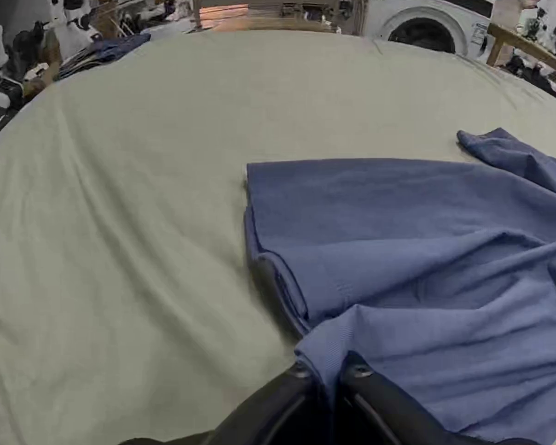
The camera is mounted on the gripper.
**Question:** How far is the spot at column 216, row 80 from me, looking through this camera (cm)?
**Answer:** Estimated at 36.8 centimeters.

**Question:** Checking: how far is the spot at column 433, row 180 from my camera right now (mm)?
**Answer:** About 194 millimeters from the camera.

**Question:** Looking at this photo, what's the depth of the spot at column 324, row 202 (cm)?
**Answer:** It's about 18.9 centimeters away.

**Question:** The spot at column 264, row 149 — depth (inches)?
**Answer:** It's roughly 9.6 inches from the lens.

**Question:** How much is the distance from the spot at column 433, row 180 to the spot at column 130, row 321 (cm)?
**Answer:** About 25.2 centimeters.

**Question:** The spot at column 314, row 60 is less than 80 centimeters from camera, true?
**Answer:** Yes

